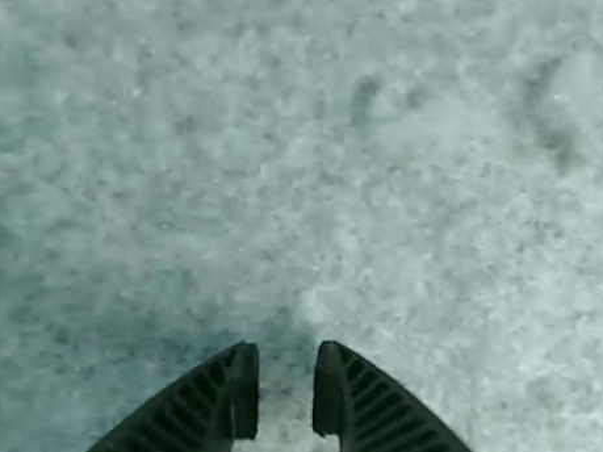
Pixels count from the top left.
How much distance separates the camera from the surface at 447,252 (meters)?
0.126
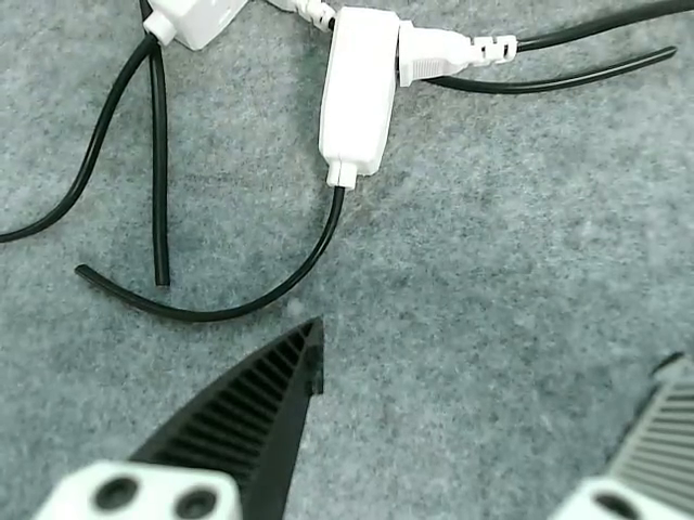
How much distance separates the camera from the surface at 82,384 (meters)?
0.173
